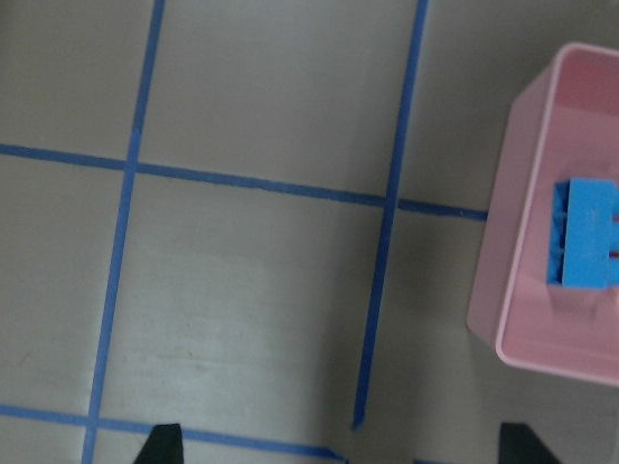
The actual distance between the surface at (330, 233) and the surface at (232, 113) is close to 6 inches.
Seen from the camera, the surface at (427, 327) lies at a depth of 19 inches.
The surface at (485, 256) and the surface at (210, 69) sit about 12 inches from each other.
From the viewpoint of this photo, the surface at (470, 151) is 19 inches away.
The surface at (330, 233) is at a depth of 19 inches.
The distance between the lens and the surface at (485, 256) is 18 inches.
The surface at (210, 69) appears at a camera distance of 19 inches.
